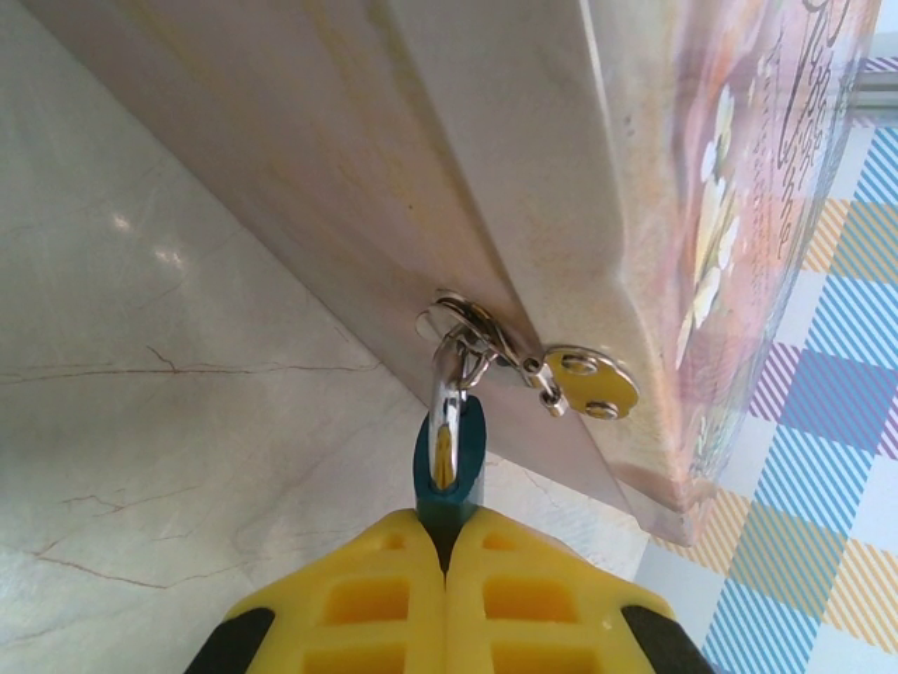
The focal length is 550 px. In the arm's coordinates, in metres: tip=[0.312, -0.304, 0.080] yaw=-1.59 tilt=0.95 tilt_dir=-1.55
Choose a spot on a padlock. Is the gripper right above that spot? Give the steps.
Padlock: pixel (451, 476)
Going straight down, the gripper lands at: (230, 433)
Gap right in the picture ≈ -0.001 m
Gap up in the picture ≈ 0.016 m (measured parallel to the ground, though from here the point appears below the landing spot)
Picture right, in the arm's axes = (cos(yaw), sin(yaw)) = (cos(-1.59), sin(-1.59)) = (-0.019, -1.000)
Picture up, in the arm's axes = (-sin(yaw), cos(yaw)) = (1.000, -0.019)
Move = gap right × picture right + gap up × picture up = -0.001 × (-0.019, -1.000) + 0.016 × (1.000, -0.019) = (0.016, 0.001) m
Target = tip + move = (0.312, -0.304) + (0.016, 0.001) = (0.328, -0.303) m
Distance to move = √(0.016² + 0.001²) = 0.016 m
Lined up (within 0.02 m)? 0.016 < 0.02, so yes
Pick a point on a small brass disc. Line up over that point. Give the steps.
Small brass disc: pixel (592, 381)
Going straight down, the gripper lands at: (230, 433)
Gap right in the picture ≈ 0.010 m
Gap up in the picture ≈ 0.032 m
Picture right, in the arm's axes = (cos(yaw), sin(yaw)) = (cos(-1.59), sin(-1.59)) = (-0.019, -1.000)
Picture up, in the arm's axes = (-sin(yaw), cos(yaw)) = (1.000, -0.019)
Move = gap right × picture right + gap up × picture up = 0.010 × (-0.019, -1.000) + 0.032 × (1.000, -0.019) = (0.032, -0.011) m
Target = tip + move = (0.312, -0.304) + (0.032, -0.011) = (0.344, -0.315) m
Distance to move = √(0.032² + (-0.011)²) = 0.034 m
Lined up to begin with (within 0.02 m)? 0.034 ≥ 0.02, so no
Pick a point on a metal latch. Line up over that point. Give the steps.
Metal latch: pixel (473, 339)
Going straight down, the gripper lands at: (230, 433)
Gap right in the picture ≈ 0.006 m
Gap up in the picture ≈ 0.036 m
Picture right, in the arm's axes = (cos(yaw), sin(yaw)) = (cos(-1.59), sin(-1.59)) = (-0.019, -1.000)
Picture up, in the arm's axes = (-sin(yaw), cos(yaw)) = (1.000, -0.019)
Move = gap right × picture right + gap up × picture up = 0.006 × (-0.019, -1.000) + 0.036 × (1.000, -0.019) = (0.036, -0.007) m
Target = tip + move = (0.312, -0.304) + (0.036, -0.007) = (0.348, -0.311) m
Distance to move = √(0.036² + (-0.007)²) = 0.037 m
Lined up to begin with (within 0.02 m)? 0.037 ≥ 0.02, so no
